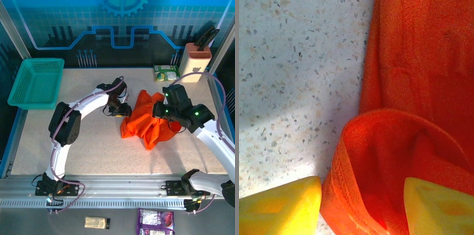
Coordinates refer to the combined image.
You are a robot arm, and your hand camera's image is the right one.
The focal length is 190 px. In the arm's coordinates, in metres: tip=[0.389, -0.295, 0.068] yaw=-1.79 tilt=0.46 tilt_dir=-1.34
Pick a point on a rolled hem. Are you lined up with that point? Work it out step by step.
Rolled hem: pixel (350, 147)
Spot straight below the gripper: (332, 146)
Offset right in the image ≈ 0.007 m
Offset up in the image ≈ 0.006 m
Image right, in the arm's axes = (cos(yaw), sin(yaw)) = (cos(-1.79), sin(-1.79)) = (-0.217, -0.976)
Image up, in the arm's axes = (-sin(yaw), cos(yaw)) = (0.976, -0.217)
Move = offset right × image right + offset up × image up = 0.007 × (-0.217, -0.976) + 0.006 × (0.976, -0.217) = (0.004, -0.008) m
Goal = tip + move = (0.389, -0.295) + (0.004, -0.008) = (0.393, -0.303) m
Distance to move = √(0.004² + (-0.008)²) = 0.009 m
Lined up (within 0.02 m)? 0.009 < 0.02, so yes
